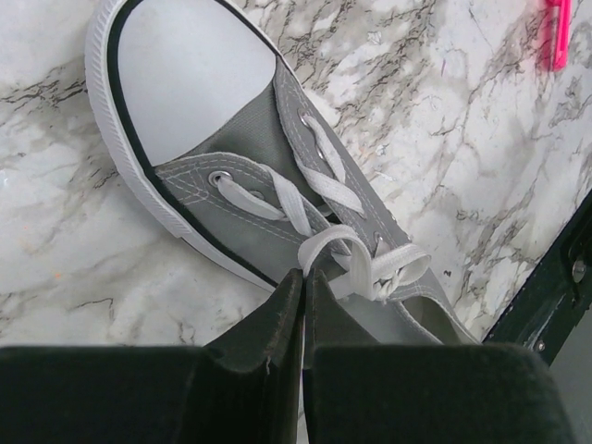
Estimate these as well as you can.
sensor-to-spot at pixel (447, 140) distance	291 mm
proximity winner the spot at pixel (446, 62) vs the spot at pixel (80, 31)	the spot at pixel (80, 31)
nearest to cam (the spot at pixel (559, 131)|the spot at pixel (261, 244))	the spot at pixel (261, 244)
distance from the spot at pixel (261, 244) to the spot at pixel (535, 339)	363 mm
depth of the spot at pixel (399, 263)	178 mm
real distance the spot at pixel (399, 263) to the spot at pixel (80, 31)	164 mm
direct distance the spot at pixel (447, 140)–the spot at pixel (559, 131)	172 mm
